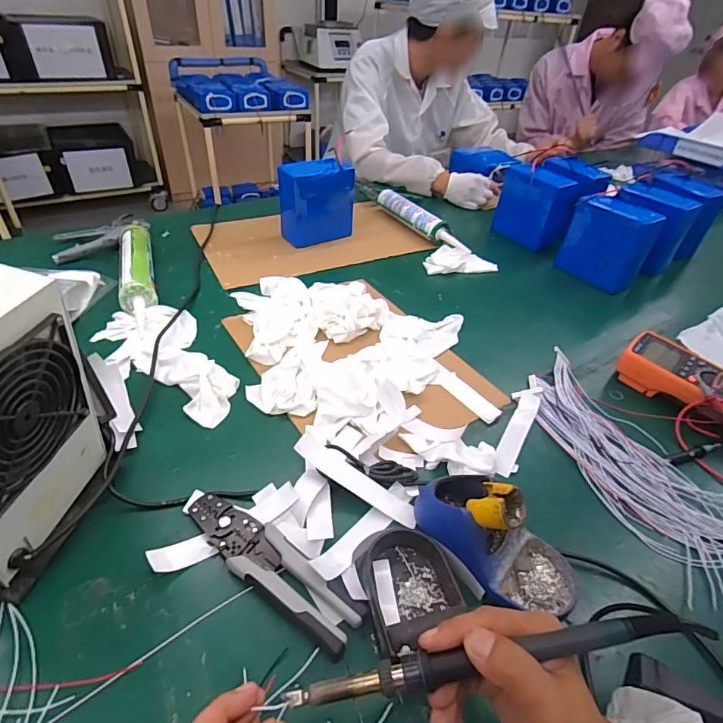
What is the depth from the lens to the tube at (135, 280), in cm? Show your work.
Edges: (140, 224), (140, 335)
Physical size across the line of sight: about 18.9 cm
Apparent size = 335 - 224 = 111 px
Focal length: about 440 px
Distance = focal length * physical size / apparent size = 440 * 18.9 / 111 = 74.9 cm
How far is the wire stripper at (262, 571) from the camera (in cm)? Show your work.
Edges: (187, 503), (347, 640)
Physical size across the line of sight: about 19.4 cm
Apparent size = sqrt((347 - 187)^2 + (640 - 503)^2) = 211 px
Distance = focal length * physical size / apparent size = 440 * 19.4 / 211 = 40.5 cm
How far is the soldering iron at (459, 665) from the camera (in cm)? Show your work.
Edges: (284, 695), (700, 624)
Physical size across the line of sight: about 25.6 cm
Apparent size = sqrt((700 - 284)^2 + (695 - 624)^2) = 422 px
Distance = focal length * physical size / apparent size = 440 * 25.6 / 422 = 26.7 cm
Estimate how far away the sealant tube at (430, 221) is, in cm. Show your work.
Edges: (377, 195), (471, 253)
Physical size across the line of sight: about 24.7 cm
Apparent size = sqrt((471 - 377)^2 + (253 - 195)^2) = 110 px
Distance = focal length * physical size / apparent size = 440 * 24.7 / 110 = 98.8 cm
